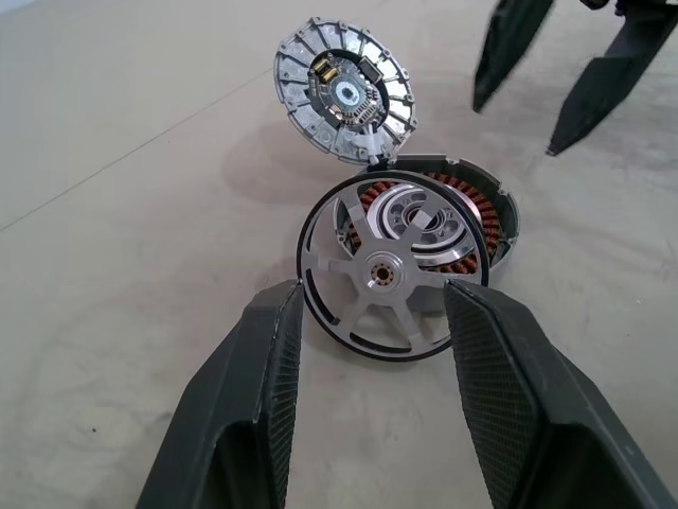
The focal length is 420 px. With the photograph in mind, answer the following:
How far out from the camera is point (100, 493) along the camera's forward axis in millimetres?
172

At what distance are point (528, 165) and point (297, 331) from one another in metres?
0.22

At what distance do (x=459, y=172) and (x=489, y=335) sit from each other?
0.17 metres

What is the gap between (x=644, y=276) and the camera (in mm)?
211

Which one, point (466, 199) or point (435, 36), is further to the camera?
point (435, 36)

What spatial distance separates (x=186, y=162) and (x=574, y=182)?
253 millimetres

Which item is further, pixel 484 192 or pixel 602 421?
pixel 484 192

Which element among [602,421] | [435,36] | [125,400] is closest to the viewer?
[602,421]

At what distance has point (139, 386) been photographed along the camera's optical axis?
19.8 cm

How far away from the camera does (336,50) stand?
0.22 m

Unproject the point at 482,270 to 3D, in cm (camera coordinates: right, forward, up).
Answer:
(6.5, 18.9, -0.8)

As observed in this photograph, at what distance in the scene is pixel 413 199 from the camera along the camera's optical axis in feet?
0.66

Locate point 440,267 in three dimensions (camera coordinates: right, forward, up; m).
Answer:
(0.047, 0.195, -0.006)

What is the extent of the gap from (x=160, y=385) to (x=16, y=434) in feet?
0.22

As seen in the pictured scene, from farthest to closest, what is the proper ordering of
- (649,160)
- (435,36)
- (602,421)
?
(435,36)
(649,160)
(602,421)

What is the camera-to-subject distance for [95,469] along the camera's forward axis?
17.7 cm

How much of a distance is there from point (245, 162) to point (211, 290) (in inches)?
4.00

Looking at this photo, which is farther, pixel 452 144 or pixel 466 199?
pixel 452 144

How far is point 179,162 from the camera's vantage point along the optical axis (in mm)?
293

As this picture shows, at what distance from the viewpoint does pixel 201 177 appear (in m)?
0.28

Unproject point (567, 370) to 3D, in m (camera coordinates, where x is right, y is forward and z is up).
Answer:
(0.036, 0.065, -0.018)

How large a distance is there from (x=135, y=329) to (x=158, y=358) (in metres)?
0.02

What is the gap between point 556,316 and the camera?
201 millimetres
